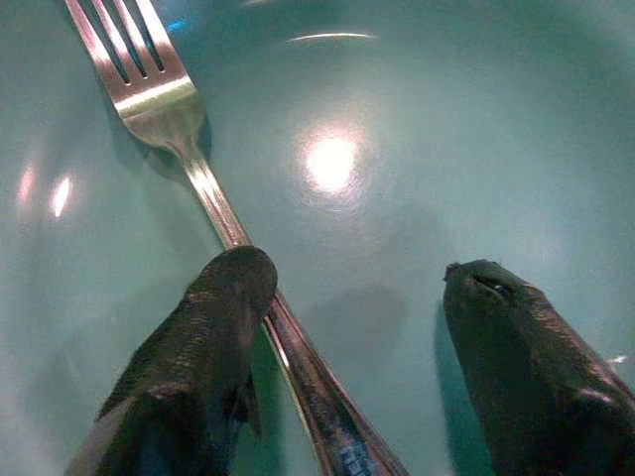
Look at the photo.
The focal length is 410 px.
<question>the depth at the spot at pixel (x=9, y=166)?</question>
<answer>Around 106 millimeters</answer>
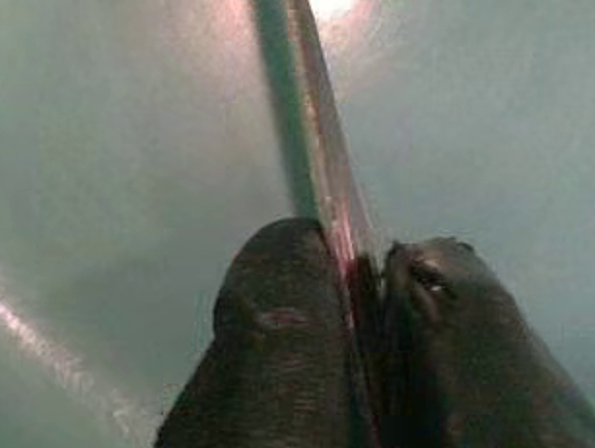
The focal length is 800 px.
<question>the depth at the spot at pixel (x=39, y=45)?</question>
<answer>Around 110 millimeters</answer>
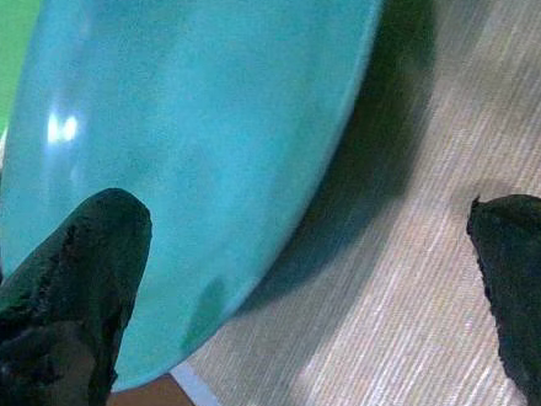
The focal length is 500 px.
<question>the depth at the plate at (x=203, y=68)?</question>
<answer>Around 183 millimeters</answer>
